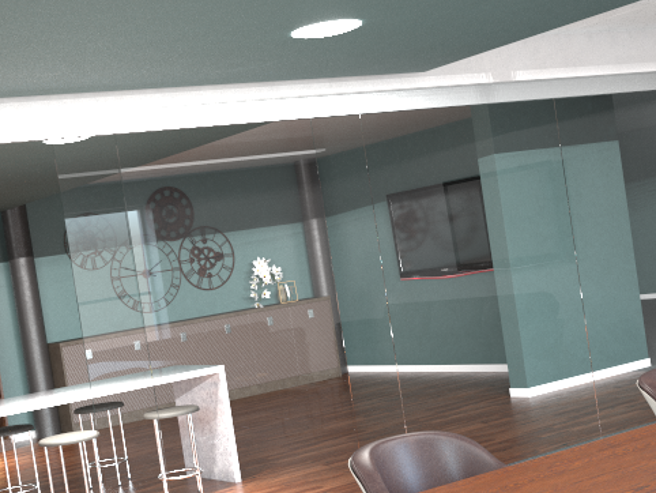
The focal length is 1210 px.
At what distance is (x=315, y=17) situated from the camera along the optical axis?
13.1 ft

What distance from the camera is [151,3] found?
3.39m

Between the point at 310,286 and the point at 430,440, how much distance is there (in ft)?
7.48

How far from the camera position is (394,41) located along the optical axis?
4737 millimetres

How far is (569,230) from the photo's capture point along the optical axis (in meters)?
6.40

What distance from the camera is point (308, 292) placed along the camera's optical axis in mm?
5417

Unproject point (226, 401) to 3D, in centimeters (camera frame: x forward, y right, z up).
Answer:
(512, -43, -66)

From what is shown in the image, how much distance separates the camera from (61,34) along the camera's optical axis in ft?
11.8

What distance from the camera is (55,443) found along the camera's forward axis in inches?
240

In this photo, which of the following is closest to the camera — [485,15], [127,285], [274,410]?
[485,15]

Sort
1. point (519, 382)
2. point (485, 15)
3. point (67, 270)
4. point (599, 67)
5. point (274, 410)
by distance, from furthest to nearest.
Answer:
point (67, 270) → point (599, 67) → point (519, 382) → point (274, 410) → point (485, 15)

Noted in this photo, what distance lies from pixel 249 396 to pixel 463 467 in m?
2.13

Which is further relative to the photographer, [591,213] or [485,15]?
[591,213]

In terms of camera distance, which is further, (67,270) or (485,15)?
(67,270)

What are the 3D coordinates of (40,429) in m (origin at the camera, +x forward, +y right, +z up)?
(10.48, -2.55, -1.62)

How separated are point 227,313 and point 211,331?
11 cm

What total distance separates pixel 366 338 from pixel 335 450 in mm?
537

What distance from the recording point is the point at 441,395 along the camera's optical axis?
19.1 feet

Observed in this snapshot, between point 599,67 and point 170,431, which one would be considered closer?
point 170,431

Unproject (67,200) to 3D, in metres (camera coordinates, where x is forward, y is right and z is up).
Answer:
(4.79, -1.05, 0.18)

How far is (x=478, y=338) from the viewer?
5.98 m

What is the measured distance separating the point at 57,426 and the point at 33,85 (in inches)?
263

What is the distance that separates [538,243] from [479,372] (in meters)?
0.77
